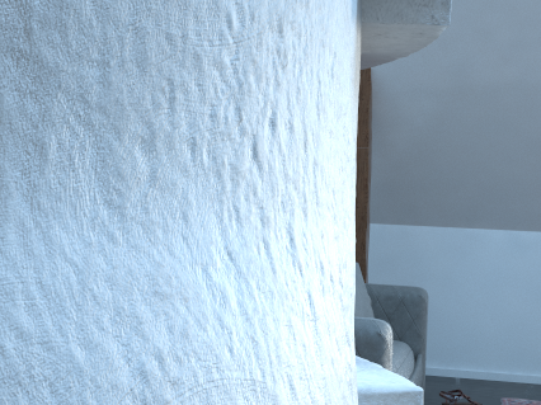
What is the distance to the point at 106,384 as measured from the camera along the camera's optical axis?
123 centimetres

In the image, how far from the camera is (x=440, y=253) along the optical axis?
23.9 feet

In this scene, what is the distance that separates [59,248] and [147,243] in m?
0.14

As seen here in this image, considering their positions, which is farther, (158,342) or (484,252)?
(484,252)

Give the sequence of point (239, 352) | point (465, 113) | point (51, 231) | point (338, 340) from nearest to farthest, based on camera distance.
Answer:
point (51, 231) → point (239, 352) → point (338, 340) → point (465, 113)

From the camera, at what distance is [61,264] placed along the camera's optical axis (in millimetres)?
1259

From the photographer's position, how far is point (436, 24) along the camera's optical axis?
7.09 ft

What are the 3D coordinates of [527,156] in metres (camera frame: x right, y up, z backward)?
(1.54, 0.28, -6.80)

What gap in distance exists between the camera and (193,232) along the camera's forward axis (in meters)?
1.45

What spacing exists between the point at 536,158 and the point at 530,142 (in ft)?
0.39

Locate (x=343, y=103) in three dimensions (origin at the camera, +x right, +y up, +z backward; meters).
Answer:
(0.13, 0.17, -1.95)

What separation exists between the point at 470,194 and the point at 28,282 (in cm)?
604

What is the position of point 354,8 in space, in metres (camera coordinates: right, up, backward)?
(0.15, 0.35, -2.01)

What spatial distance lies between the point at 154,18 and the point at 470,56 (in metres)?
5.21

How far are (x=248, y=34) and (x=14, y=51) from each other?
0.41 metres

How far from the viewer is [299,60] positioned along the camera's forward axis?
172 cm

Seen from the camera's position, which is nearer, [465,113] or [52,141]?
[52,141]

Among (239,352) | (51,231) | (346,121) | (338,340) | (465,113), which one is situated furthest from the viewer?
(465,113)

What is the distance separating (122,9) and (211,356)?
0.44 m

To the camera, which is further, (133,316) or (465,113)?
(465,113)

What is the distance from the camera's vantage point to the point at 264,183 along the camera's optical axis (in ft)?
5.30

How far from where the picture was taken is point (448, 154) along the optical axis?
6897mm

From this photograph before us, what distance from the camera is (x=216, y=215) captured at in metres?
1.50
